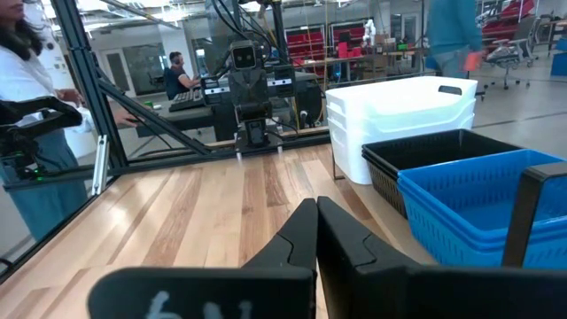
which one is more distant the spot at x=543, y=18 or the spot at x=499, y=208
A: the spot at x=543, y=18 B: the spot at x=499, y=208
A: the spot at x=543, y=18

how far away is the spot at x=27, y=179 from the camera in this shot
A: 1.61 metres B: 0.74 metres C: 3.52 metres
B: 0.74 metres

What distance separates the spot at x=384, y=260 from the spot at x=543, y=18?
A: 10.47 metres B: 5.99 metres
B: 5.99 metres

Tell me the distance from the viewpoint to the spot at x=299, y=180.
A: 0.53 metres B: 0.94 metres
A: 0.53 metres

